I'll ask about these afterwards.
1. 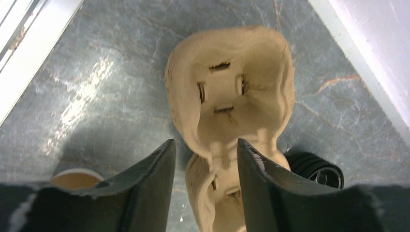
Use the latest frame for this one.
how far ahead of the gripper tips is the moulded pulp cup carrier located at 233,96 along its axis 70 millimetres
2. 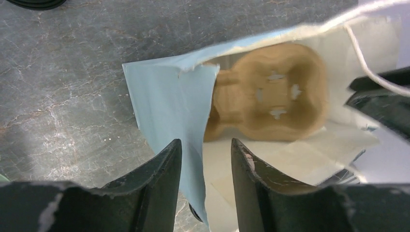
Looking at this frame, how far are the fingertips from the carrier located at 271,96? 121 millimetres
